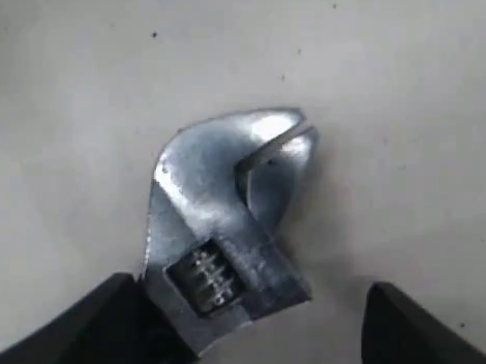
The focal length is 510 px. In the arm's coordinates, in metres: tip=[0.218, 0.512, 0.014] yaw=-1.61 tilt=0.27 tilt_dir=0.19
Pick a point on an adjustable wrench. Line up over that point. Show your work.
Adjustable wrench: pixel (221, 230)
Where the gripper would land: (246, 331)
Gap right in the image ≈ -0.006 m
Gap up in the image ≈ 0.025 m
Image right, in the arm's axes = (cos(yaw), sin(yaw)) = (cos(-1.61), sin(-1.61)) = (-0.039, -0.999)
Image up, in the arm's axes = (-sin(yaw), cos(yaw)) = (0.999, -0.039)
Move = gap right · image right + gap up · image up = -0.006 · (-0.039, -0.999) + 0.025 · (0.999, -0.039) = (0.025, 0.005) m
Goal = tip + move = (0.218, 0.512) + (0.025, 0.005) = (0.243, 0.517) m
Length of the move = √(0.025² + 0.005²) = 0.025 m
Lined up already (within 0.02 m)? 0.025 ≥ 0.02, so no
